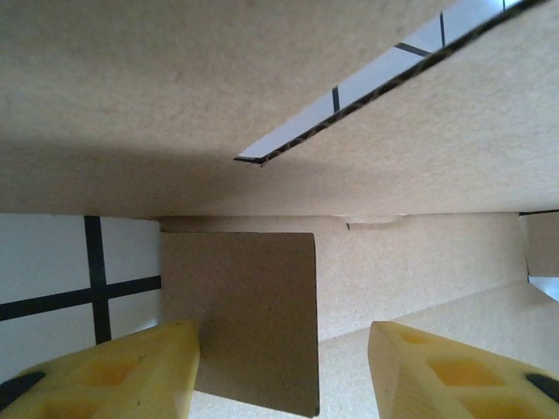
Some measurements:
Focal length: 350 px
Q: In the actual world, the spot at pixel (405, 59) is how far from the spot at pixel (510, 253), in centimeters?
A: 16.7 centimeters
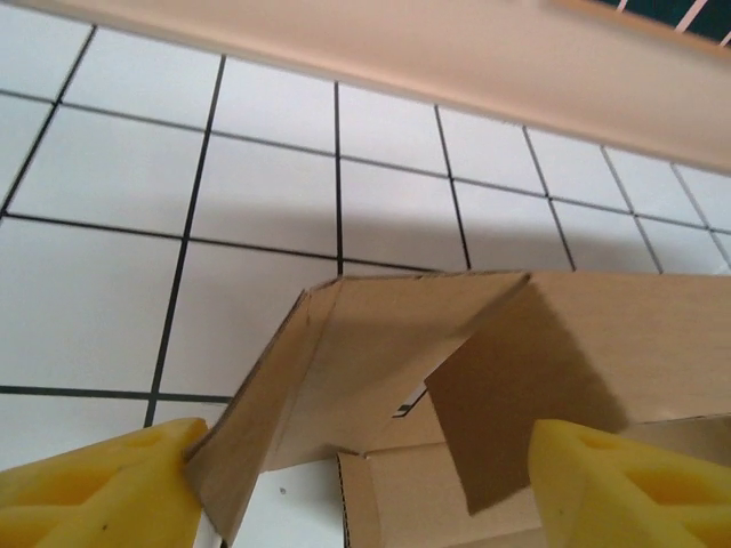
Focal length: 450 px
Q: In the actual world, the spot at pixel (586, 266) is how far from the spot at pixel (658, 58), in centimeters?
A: 25.0 centimeters
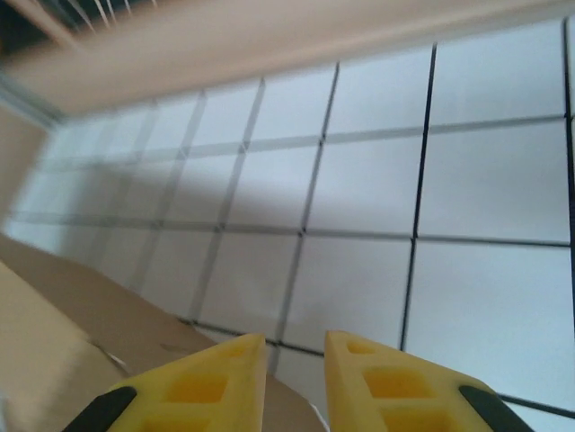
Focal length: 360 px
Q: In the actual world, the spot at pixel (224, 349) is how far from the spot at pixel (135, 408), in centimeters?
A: 2.4 centimeters
